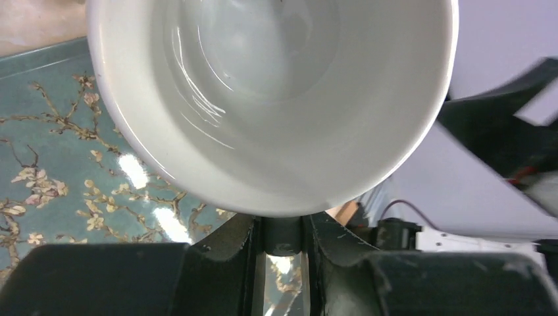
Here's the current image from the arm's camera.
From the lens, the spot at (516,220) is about 72.2 cm away.
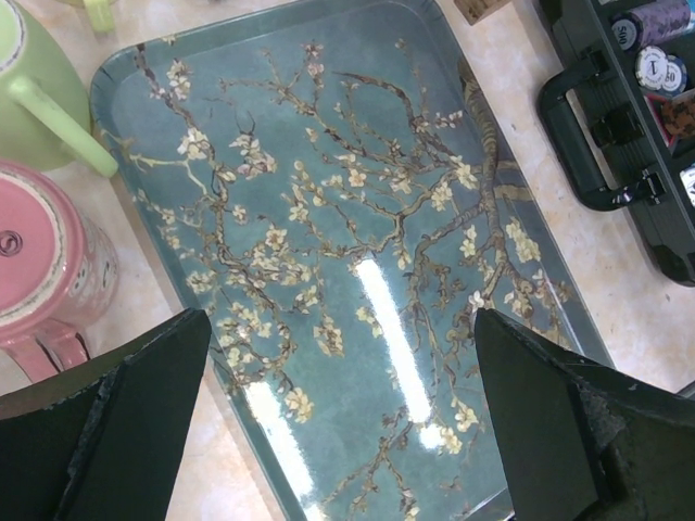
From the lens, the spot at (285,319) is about 35.3 cm away.
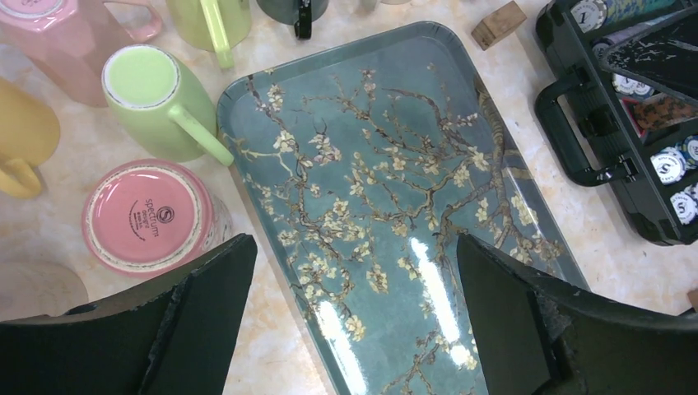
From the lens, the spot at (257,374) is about 34.4 cm away.
